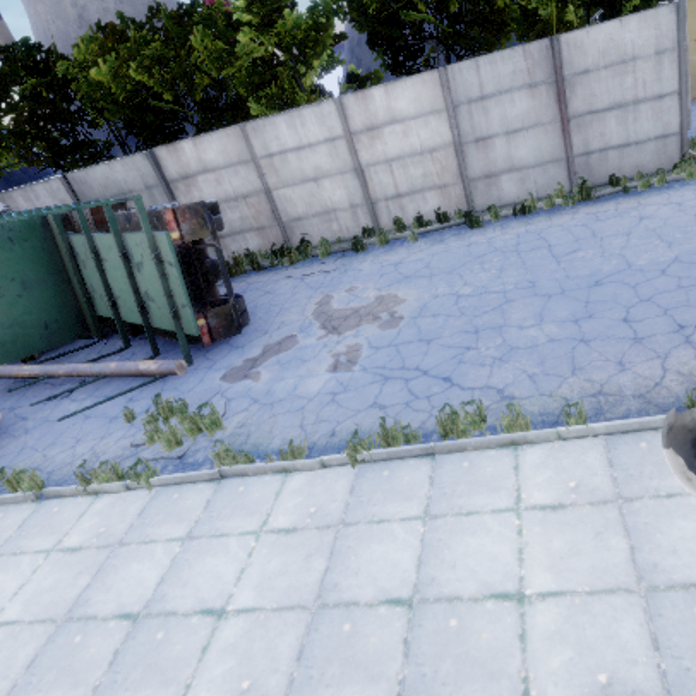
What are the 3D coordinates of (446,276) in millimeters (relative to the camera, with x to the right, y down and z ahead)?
(2146, -1525, 11525)

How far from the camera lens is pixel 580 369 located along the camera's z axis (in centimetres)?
720

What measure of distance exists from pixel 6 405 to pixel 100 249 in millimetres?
3871

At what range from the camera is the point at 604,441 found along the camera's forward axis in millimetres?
5903

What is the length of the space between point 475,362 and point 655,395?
2.68m

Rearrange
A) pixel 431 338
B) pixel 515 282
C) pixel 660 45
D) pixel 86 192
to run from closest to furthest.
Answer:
1. pixel 431 338
2. pixel 515 282
3. pixel 660 45
4. pixel 86 192

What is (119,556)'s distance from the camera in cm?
712

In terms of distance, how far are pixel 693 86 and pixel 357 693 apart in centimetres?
2292

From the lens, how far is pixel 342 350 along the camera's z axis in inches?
396

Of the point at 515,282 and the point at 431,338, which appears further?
the point at 515,282

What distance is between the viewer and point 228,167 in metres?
15.9

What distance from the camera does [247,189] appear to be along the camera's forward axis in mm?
16140

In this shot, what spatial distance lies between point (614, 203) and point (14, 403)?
14126 mm

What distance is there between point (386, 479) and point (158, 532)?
296cm

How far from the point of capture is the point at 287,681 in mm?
4853

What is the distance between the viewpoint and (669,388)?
627 centimetres

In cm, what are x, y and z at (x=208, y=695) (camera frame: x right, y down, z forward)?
(-118, 302, 503)

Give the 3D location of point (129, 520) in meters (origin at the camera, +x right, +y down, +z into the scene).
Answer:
(-2.80, 2.26, 7.70)

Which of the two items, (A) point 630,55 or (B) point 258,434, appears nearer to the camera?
(B) point 258,434

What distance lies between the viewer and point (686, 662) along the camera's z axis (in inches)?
148

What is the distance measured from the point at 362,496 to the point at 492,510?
161 cm

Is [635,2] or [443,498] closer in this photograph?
[443,498]

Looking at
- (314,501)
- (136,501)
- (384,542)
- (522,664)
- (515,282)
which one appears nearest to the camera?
(522,664)
